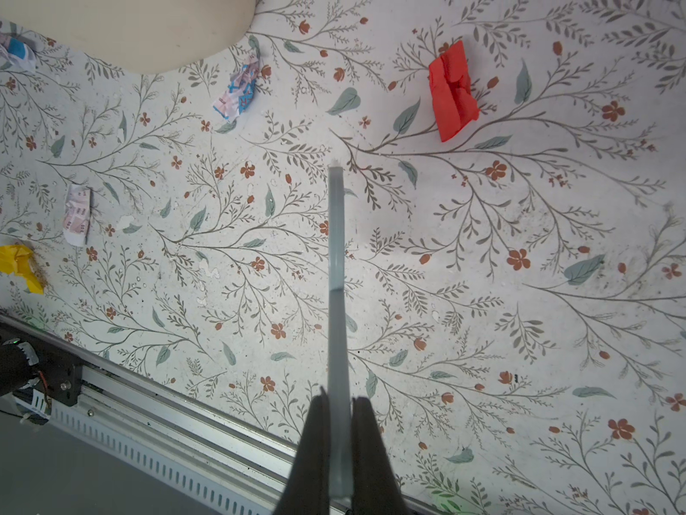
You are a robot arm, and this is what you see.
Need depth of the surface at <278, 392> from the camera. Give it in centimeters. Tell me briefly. Along the camera's viewing axis, the surface at <278, 392> is 33.7 cm out.
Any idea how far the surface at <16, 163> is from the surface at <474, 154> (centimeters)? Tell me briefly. As the crow flies, the surface at <16, 163> to the surface at <474, 154> is 58.8 cm.
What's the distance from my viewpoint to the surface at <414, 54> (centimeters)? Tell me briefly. In this image, the depth of the surface at <414, 54> is roughly 25.4 cm.
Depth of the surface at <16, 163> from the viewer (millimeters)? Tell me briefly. The surface at <16, 163> is at a depth of 395 mm.
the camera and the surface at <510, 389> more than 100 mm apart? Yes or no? Yes
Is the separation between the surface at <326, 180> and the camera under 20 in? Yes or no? Yes
